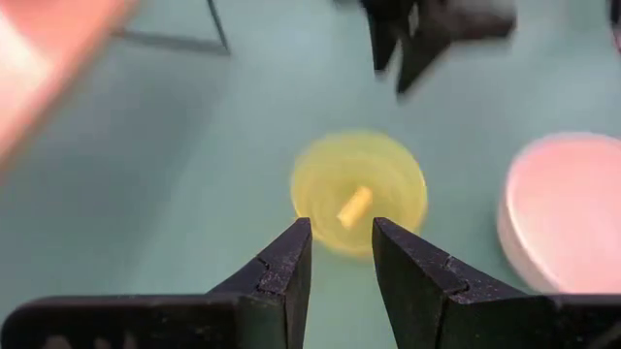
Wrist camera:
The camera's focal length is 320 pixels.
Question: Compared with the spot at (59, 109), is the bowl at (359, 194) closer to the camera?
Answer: no

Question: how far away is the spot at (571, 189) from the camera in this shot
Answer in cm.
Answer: approx. 29.3 cm

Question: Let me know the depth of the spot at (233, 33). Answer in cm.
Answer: approx. 47.1 cm

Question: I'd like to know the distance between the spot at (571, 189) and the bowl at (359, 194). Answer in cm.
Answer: approx. 19.9 cm

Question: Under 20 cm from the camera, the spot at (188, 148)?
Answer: no

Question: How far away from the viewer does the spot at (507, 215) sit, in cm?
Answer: approx. 24.5 cm

